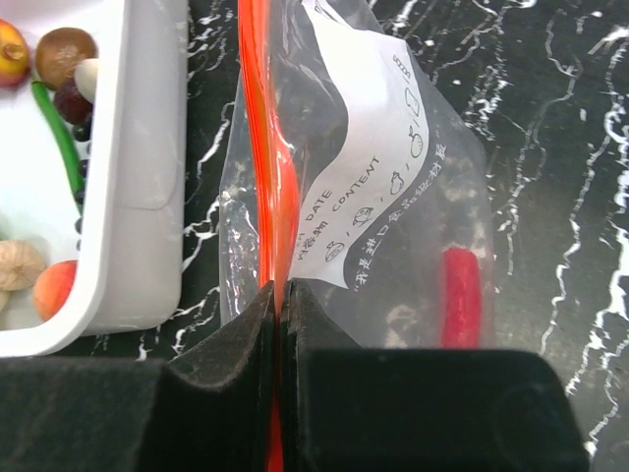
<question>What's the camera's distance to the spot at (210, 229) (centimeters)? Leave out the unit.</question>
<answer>38.6</answer>
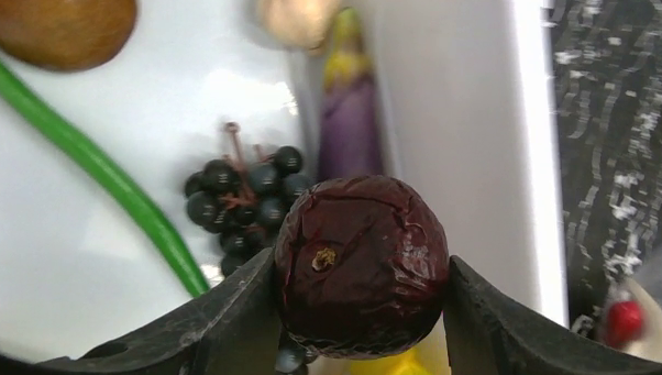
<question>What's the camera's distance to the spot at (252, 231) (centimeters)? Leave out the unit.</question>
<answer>26.9</answer>
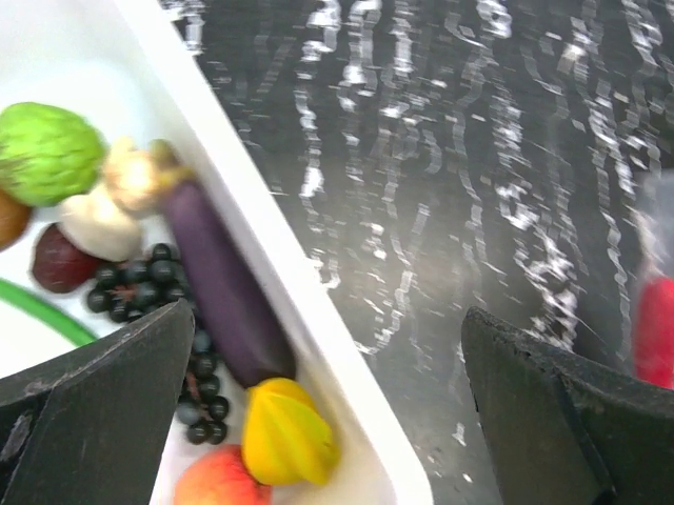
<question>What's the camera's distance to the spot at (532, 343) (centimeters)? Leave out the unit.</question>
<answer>10.6</answer>
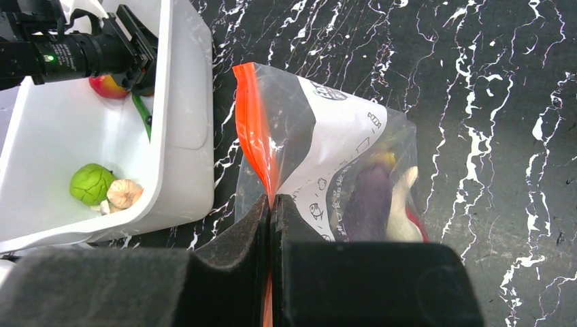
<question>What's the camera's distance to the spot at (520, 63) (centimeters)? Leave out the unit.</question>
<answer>33.7</answer>
